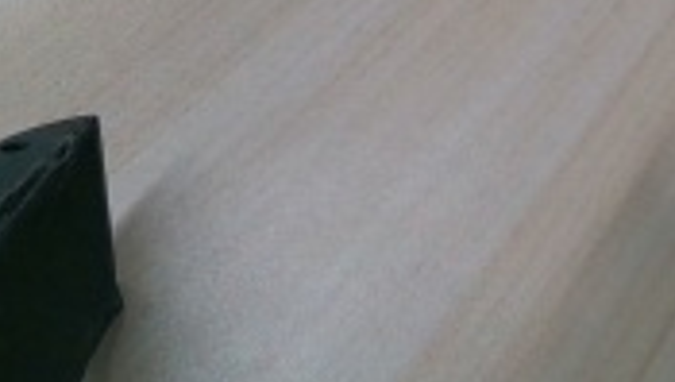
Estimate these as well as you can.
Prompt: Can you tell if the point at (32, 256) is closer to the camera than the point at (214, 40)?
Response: yes

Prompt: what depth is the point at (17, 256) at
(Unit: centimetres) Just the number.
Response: 7

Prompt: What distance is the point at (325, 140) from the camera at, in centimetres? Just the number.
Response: 11

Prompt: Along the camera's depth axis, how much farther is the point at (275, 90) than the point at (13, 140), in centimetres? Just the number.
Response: 3

